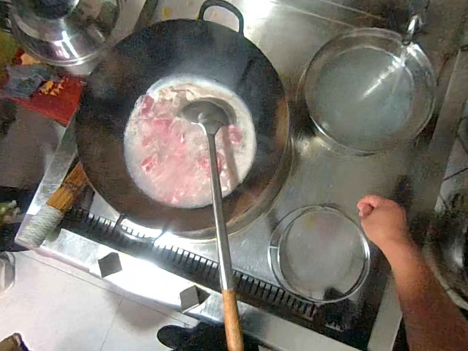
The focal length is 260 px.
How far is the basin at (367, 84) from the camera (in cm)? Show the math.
Opposite edges: (299, 91), (436, 91)
Real size ≈ 34.4 cm
Size in the image = 436 - 299 = 137 px
Distance from the camera = focal length · real size / size in the image = 260 · 34.4 / 137 = 65.3 cm
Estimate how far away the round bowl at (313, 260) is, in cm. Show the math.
Opposite edges: (268, 254), (370, 254)
Real size ≈ 25.9 cm
Size in the image = 370 - 268 = 102 px
Distance from the camera = focal length · real size / size in the image = 260 · 25.9 / 102 = 66.0 cm
